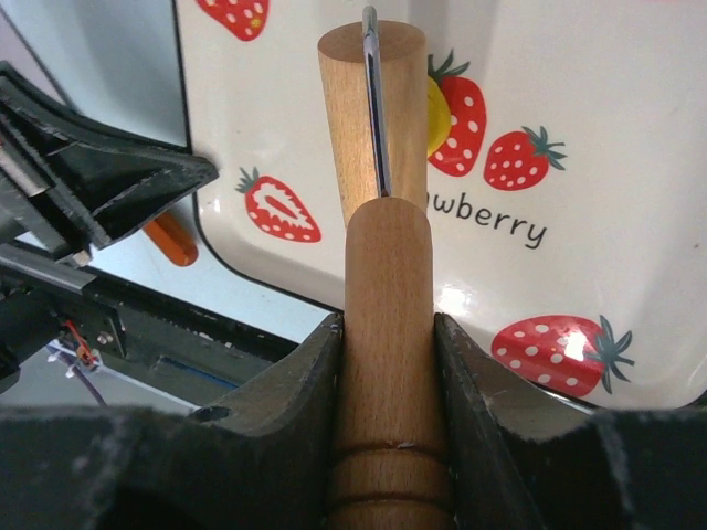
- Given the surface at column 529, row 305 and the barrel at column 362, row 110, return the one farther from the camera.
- the surface at column 529, row 305
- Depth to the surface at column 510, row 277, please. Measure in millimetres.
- approximately 285 millimetres
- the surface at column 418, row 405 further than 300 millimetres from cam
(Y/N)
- N
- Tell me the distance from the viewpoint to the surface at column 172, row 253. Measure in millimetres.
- approximately 379 millimetres
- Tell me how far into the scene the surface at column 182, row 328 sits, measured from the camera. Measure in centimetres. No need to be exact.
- approximately 46 centimetres
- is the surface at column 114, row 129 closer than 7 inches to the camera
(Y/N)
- N
